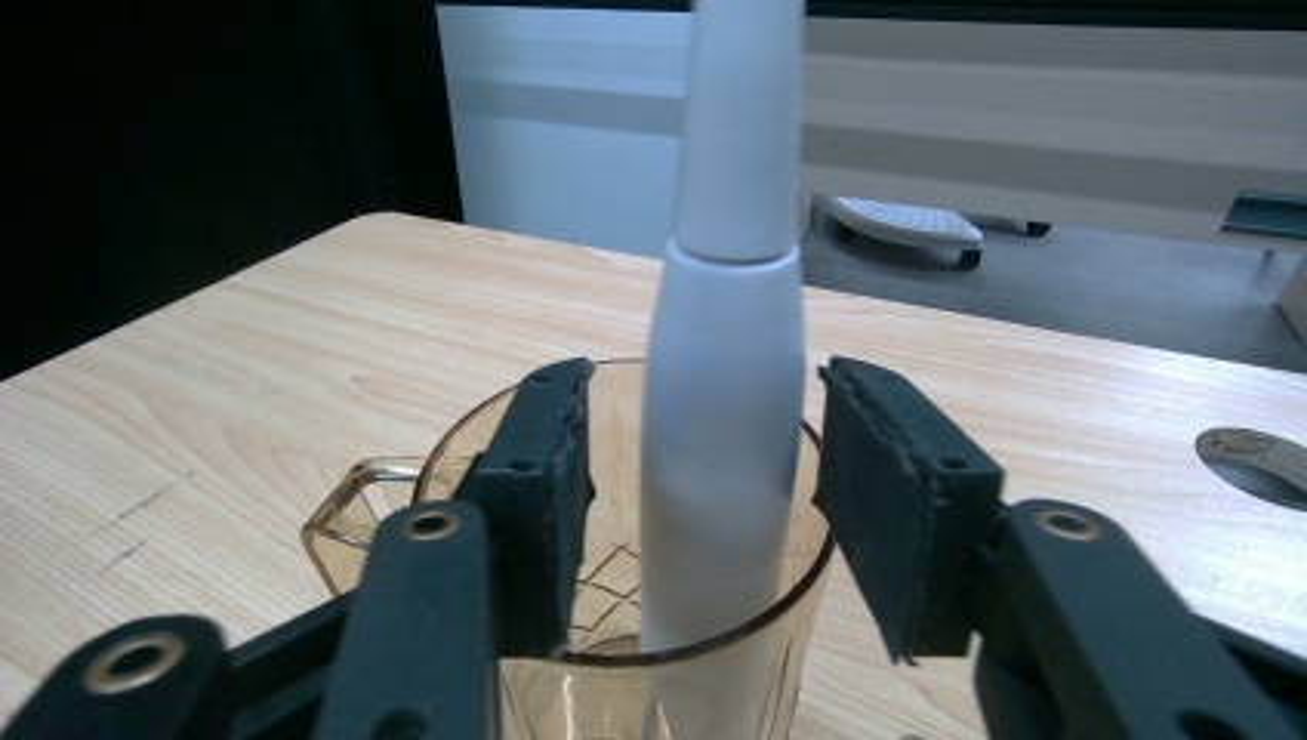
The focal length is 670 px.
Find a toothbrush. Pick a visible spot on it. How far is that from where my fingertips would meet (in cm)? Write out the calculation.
Where the fingertips would meet: pixel (705, 408), depth: about 11.2 cm
Toothbrush: pixel (722, 374), depth: about 8.7 cm
Ahead = object depth - fingertip depth = 8.7 - 11.2 = -2.5 cm
Right of the fingertips: about 0.0 cm
Down from the fingertips: about -0.6 cm
Straight-line distance = sqrt(ahead^2 + right^2 + down^2) = sqrt((-2.5)^2 + 0.0^2 + (-0.6)^2) = 2.6 cm
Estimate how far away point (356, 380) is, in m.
0.328
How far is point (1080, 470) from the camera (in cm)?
26.7
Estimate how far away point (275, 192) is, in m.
1.235
